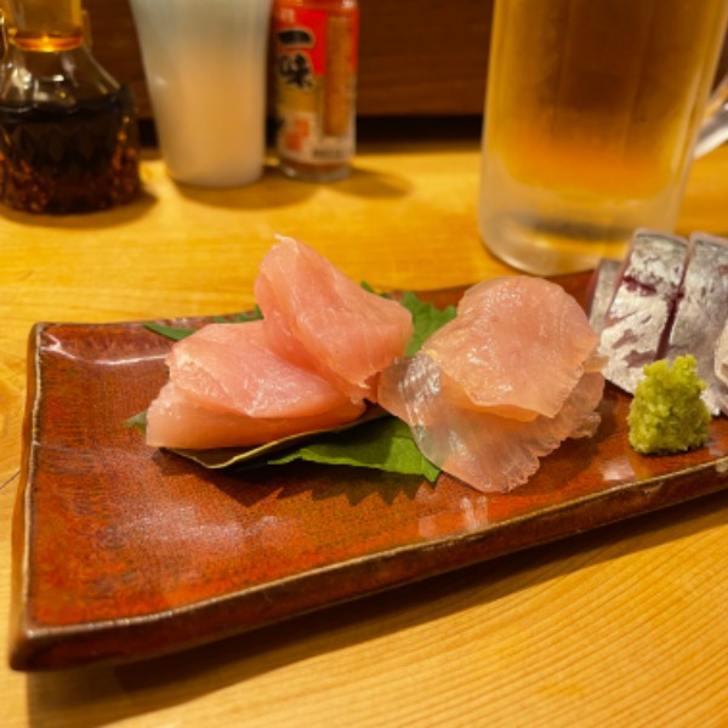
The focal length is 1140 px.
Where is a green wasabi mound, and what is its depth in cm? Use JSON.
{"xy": [669, 408], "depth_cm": 34.1}
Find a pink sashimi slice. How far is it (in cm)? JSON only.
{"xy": [228, 426], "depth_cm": 32.1}
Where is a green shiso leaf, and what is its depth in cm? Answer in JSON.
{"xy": [368, 449], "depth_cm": 33.2}
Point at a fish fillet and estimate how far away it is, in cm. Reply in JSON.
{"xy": [705, 308], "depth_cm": 38.6}
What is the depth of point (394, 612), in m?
0.302
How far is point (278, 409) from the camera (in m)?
0.321
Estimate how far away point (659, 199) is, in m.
0.460
